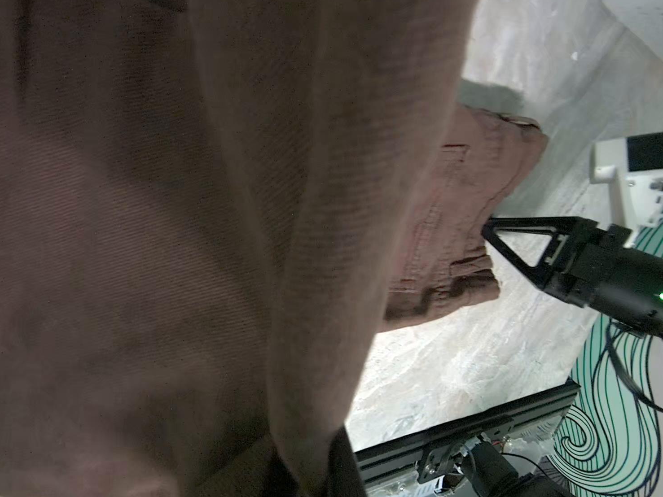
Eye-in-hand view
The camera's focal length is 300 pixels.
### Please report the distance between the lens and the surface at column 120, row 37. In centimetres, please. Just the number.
12.2

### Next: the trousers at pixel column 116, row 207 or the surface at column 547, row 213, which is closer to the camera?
trousers at pixel column 116, row 207

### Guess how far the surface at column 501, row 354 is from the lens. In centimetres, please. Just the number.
47.3

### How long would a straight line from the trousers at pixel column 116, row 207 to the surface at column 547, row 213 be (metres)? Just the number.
0.455

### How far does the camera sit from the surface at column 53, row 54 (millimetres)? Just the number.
116

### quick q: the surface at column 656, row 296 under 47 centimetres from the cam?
yes

